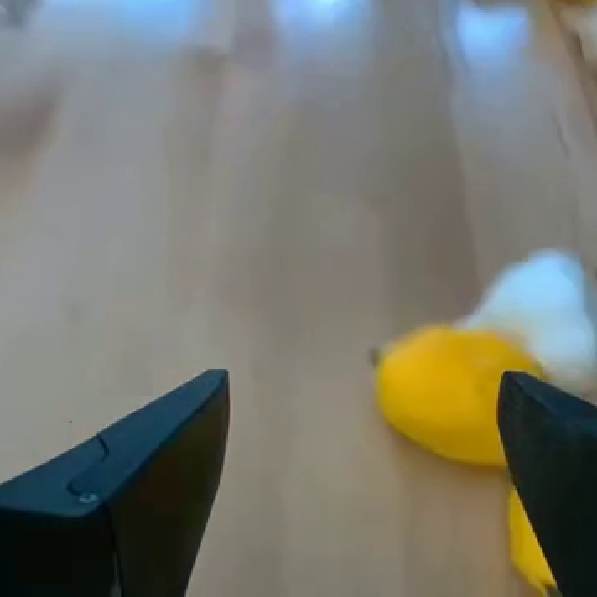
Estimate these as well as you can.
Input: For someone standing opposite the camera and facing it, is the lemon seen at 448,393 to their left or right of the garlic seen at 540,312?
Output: right
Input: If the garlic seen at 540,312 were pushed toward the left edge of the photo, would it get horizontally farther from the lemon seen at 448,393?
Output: no
